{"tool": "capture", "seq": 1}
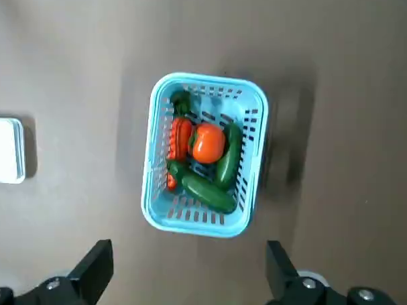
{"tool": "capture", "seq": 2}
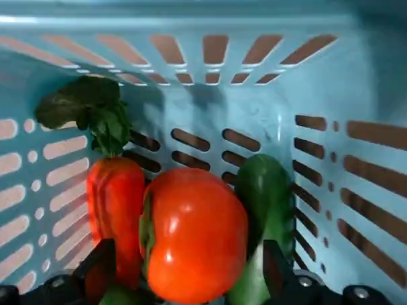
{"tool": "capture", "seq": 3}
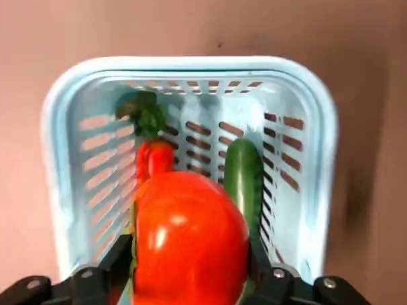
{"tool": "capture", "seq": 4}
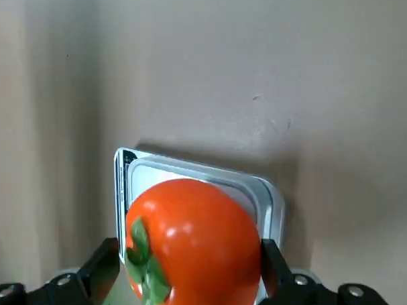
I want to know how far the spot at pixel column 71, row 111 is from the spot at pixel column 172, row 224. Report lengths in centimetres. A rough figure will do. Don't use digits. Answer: thirty-four centimetres
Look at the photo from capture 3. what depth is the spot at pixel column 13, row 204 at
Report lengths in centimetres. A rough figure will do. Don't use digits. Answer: thirty-six centimetres
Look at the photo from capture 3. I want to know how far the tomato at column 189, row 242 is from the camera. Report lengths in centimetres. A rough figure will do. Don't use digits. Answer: thirteen centimetres
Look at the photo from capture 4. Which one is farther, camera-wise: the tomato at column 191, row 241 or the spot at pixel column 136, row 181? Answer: the spot at pixel column 136, row 181
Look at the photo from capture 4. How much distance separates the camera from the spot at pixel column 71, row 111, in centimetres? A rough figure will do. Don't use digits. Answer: thirty-nine centimetres
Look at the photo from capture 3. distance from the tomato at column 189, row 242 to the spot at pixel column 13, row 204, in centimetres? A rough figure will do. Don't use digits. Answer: thirty-four centimetres
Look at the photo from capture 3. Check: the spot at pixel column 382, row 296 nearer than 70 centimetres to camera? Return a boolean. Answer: true
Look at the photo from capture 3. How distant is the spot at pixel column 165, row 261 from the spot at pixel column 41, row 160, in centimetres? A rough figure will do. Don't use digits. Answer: thirty centimetres
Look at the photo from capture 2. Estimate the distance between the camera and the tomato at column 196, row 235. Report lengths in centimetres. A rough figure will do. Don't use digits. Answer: fifteen centimetres
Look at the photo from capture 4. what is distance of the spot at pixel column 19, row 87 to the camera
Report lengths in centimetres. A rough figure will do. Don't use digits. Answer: fifty-two centimetres
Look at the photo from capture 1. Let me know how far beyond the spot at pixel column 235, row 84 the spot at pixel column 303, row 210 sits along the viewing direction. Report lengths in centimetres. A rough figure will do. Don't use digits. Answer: eighteen centimetres
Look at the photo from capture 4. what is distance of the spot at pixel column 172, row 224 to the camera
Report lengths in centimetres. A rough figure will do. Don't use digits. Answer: twelve centimetres
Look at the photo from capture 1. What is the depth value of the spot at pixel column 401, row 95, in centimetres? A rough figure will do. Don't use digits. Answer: fifty-seven centimetres
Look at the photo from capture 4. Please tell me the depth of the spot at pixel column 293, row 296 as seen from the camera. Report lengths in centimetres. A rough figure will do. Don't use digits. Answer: nine centimetres
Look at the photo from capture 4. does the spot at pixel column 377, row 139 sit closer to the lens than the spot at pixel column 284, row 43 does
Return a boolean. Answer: true
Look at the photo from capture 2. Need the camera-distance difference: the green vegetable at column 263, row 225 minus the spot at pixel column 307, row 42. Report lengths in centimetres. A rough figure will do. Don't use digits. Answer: ten centimetres
